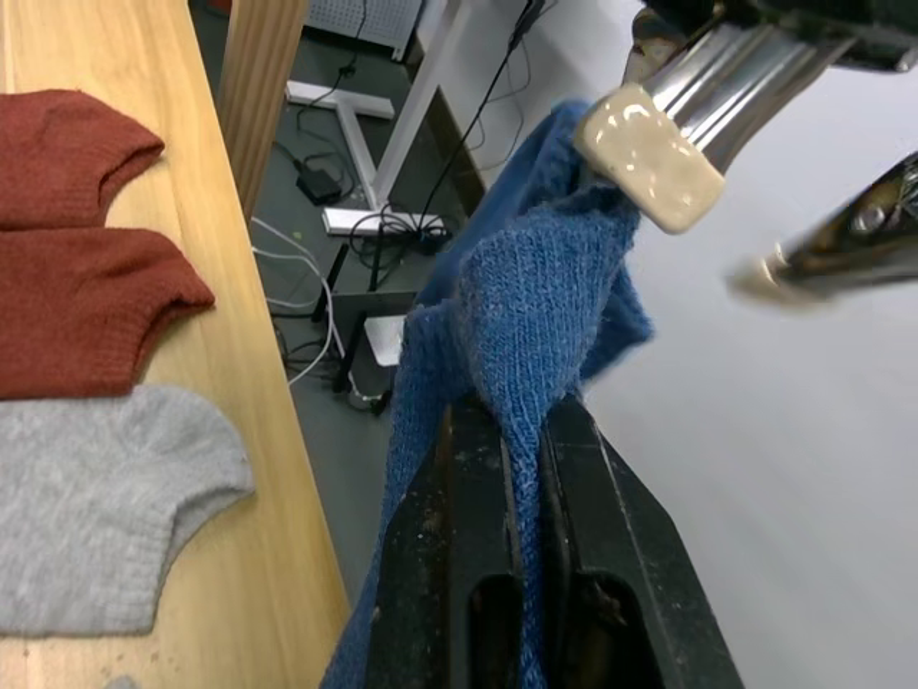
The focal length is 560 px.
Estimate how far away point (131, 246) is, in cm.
26.2
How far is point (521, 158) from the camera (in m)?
0.142
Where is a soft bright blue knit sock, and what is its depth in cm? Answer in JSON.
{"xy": [534, 307], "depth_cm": 8.4}
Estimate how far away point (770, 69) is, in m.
0.089
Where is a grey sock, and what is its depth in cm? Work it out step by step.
Location: (109, 481)
Edge pixels: (126, 396), (126, 632)
Span in the image = 632 - 396 = 236 px
Actual span ≈ 8.9 cm
Depth = focal length · actual span / span in the image = 560 · 8.9 / 236 = 21.1 cm
